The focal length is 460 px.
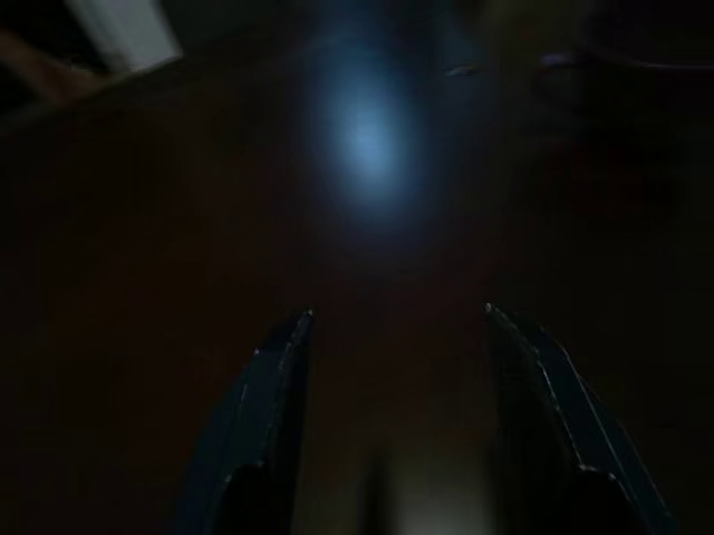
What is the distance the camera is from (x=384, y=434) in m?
0.167

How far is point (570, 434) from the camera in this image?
6.9cm

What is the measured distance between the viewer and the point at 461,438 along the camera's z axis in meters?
0.162

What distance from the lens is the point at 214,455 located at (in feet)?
0.222

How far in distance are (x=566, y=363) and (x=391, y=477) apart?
0.324ft

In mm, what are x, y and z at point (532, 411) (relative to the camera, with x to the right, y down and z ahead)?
(31, 26, 82)

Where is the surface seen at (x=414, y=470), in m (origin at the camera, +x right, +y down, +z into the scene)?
(0.019, 0.071, 0.158)

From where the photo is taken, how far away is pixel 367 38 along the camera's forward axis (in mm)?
421

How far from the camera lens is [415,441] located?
164 mm

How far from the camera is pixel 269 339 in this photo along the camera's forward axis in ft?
0.305

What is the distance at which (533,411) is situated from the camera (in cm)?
8.1

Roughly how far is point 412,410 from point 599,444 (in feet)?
0.352

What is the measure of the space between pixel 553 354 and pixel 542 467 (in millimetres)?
20

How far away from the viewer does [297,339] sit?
9.3 centimetres

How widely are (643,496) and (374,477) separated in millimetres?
112

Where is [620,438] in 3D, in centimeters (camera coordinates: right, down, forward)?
(4.0, 2.6, 6.9)

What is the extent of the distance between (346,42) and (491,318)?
1.259 feet
